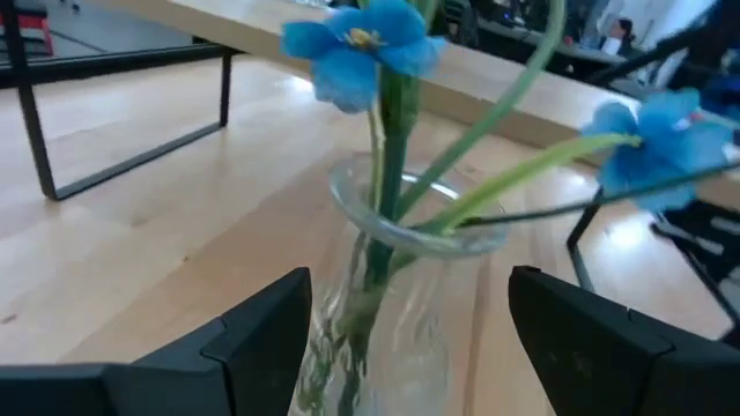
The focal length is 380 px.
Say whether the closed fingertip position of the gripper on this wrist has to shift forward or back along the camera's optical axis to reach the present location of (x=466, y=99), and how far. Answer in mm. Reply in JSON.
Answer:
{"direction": "forward", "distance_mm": 55}

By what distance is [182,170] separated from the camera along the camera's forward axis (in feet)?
1.081

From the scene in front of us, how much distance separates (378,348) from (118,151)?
0.933 feet

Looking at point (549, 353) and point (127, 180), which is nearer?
point (549, 353)

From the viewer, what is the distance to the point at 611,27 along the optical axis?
1248 millimetres

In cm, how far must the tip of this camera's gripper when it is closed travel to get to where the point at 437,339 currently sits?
14.8

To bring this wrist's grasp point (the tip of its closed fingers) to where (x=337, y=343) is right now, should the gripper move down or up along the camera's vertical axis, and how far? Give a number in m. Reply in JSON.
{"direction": "down", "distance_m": 0.051}

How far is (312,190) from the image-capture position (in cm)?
35.7

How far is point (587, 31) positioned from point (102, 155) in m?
1.470

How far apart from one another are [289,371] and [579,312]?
64 millimetres

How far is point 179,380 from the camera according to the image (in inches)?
1.85

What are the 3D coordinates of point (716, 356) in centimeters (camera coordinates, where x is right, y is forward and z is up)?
(5.3, 5.8, -2.2)

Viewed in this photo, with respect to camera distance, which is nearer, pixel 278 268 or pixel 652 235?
pixel 278 268

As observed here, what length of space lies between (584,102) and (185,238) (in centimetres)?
27.7

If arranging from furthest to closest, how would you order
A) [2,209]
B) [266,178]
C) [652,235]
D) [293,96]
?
[293,96], [652,235], [266,178], [2,209]

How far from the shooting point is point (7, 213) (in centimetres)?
23.6

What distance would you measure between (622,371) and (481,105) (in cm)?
12.5

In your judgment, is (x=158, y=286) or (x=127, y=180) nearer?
(x=158, y=286)

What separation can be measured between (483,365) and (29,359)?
23.4 centimetres

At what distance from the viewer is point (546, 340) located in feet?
0.284

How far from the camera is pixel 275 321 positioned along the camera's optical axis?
7.7 cm

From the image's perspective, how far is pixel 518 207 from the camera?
17.13 inches

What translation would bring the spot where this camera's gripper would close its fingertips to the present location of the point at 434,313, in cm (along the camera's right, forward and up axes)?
(3.2, 14.9, -5.1)

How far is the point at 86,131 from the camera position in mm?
340

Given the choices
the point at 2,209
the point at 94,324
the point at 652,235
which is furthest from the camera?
the point at 652,235

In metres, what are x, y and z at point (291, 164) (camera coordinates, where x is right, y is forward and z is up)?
(-0.084, 0.389, 0.049)

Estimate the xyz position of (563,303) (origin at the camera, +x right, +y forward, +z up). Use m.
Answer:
(0.041, 0.080, -0.020)
